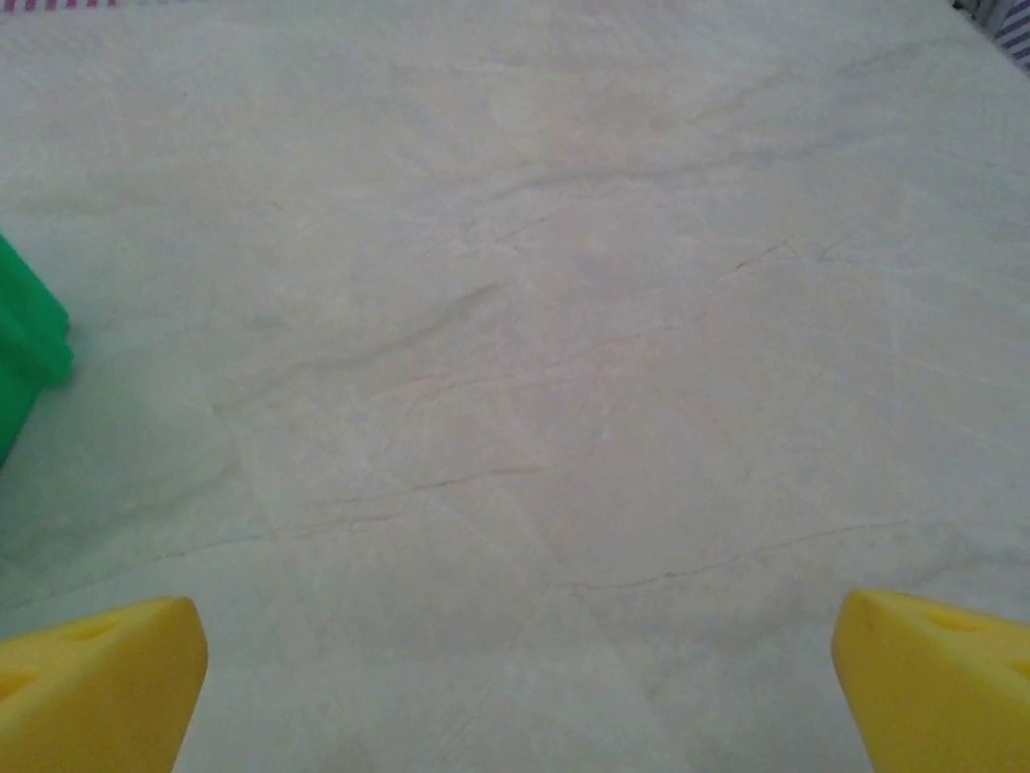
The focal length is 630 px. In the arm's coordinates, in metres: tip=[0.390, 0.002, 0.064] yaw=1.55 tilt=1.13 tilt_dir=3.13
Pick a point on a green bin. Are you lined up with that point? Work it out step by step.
Green bin: at (37, 358)
Spot straight below the gripper: (522, 707)
Error right in the picture ≈ -0.136 m
Error up in the picture ≈ 0.087 m
Picture right, in the arm's axes = (cos(yaw), sin(yaw)) = (cos(1.55), sin(1.55)) = (0.021, 1.000)
Picture up, in the arm's axes = (-sin(yaw), cos(yaw)) = (-1.000, 0.021)
Move = error right * picture right + error up * picture up = -0.136 * (0.021, 1.000) + 0.087 * (-1.000, 0.021) = (-0.090, -0.134) m
New position = tip + move = (0.390, 0.002) + (-0.090, -0.134) = (0.300, -0.132) m
Distance to move = sqrt((-0.090)^2 + (-0.134)^2) = 0.161 m
Lined up (within 0.02 m)? 0.161 >= 0.02, so no
